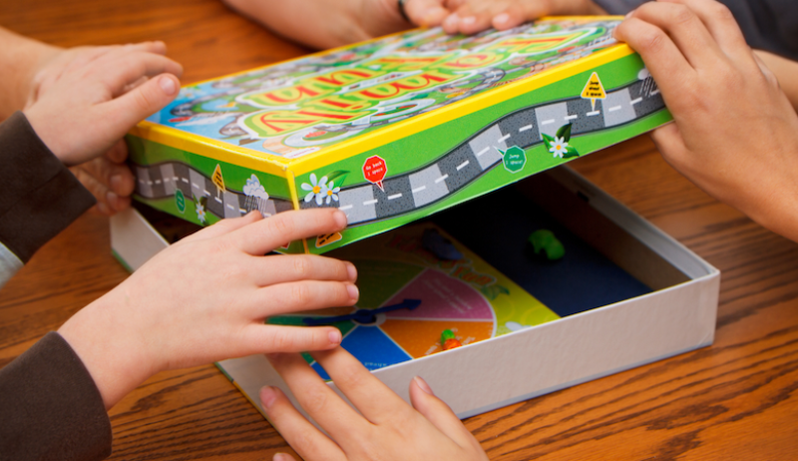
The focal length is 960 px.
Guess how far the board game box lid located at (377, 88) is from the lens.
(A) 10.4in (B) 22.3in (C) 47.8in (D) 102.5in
(B)
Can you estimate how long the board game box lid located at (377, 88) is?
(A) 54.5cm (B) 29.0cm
(B)
